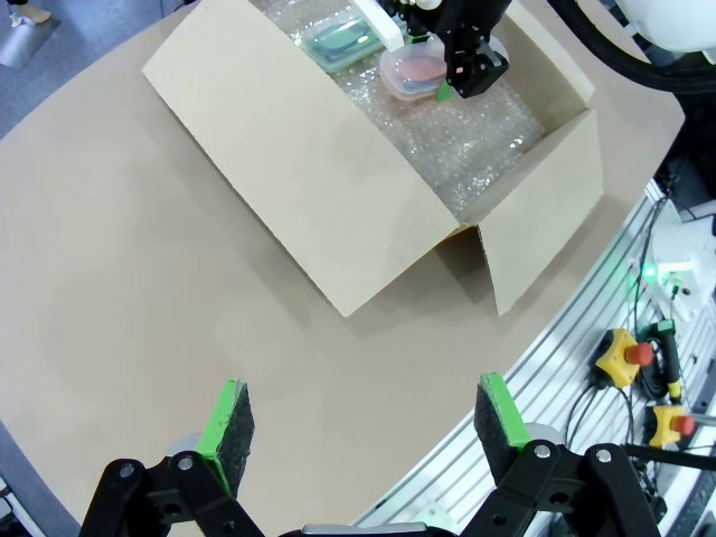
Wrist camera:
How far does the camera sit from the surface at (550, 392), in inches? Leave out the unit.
23.7
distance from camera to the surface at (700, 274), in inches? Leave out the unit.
24.0
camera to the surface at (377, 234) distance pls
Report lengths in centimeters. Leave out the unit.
33.9
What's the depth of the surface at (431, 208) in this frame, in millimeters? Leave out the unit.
328
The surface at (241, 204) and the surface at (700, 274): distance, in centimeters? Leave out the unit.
84.4
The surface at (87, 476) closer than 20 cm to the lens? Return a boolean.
false
